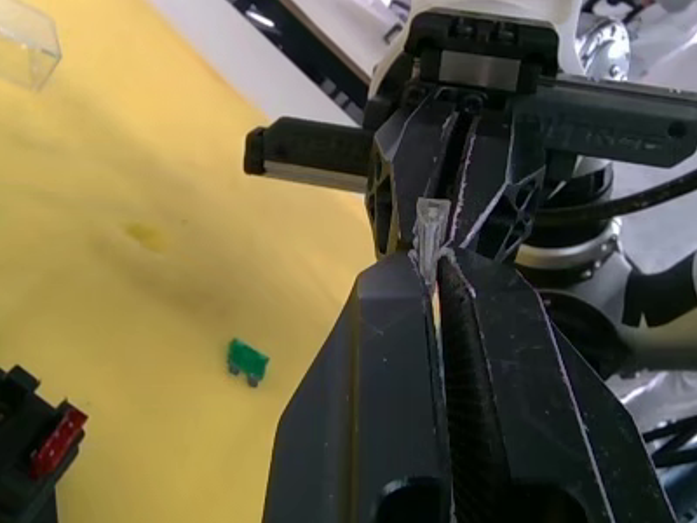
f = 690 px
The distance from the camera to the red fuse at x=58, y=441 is 16.4 cm.
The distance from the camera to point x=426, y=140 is 15.5 cm.
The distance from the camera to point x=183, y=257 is 31.2 cm.
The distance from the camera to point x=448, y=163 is 14.9 cm.
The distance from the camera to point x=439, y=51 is 17.2 cm.
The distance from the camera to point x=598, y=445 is 6.4 cm.
